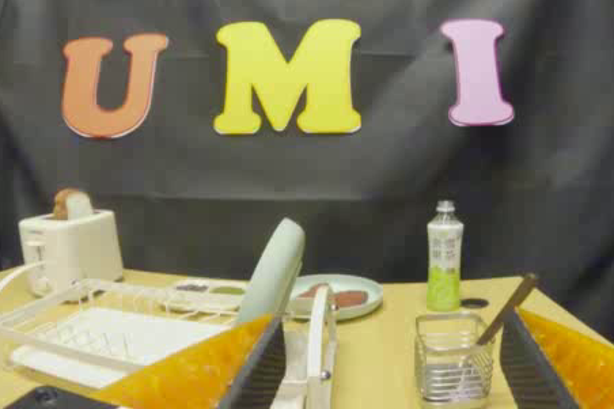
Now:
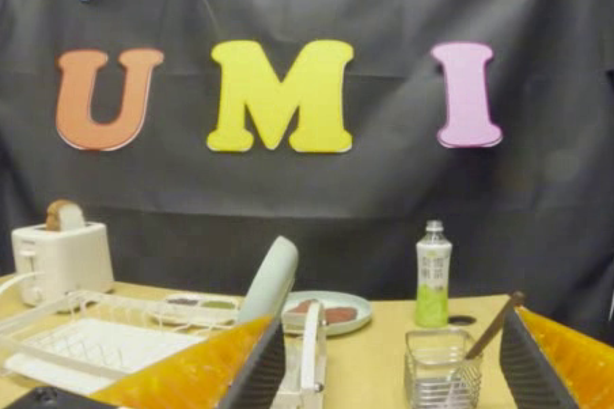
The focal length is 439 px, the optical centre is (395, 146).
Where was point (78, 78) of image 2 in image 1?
[83, 66]
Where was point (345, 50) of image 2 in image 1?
[353, 30]
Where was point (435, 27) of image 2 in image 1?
[443, 5]
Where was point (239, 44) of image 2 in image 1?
[245, 26]
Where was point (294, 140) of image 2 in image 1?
[302, 121]
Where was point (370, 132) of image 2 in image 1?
[379, 111]
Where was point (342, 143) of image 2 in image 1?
[351, 123]
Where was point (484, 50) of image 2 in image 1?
[494, 27]
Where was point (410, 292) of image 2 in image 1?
[422, 274]
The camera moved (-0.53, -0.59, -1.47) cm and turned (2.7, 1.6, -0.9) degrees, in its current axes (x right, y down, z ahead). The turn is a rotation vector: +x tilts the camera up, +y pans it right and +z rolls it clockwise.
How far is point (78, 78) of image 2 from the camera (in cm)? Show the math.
In image 1: (83, 66)
Lens distortion: too large to triangulate
Depth ~ 94.5 cm
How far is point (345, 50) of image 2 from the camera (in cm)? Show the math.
In image 1: (353, 30)
Lens distortion: too large to triangulate
Depth ~ 107.6 cm
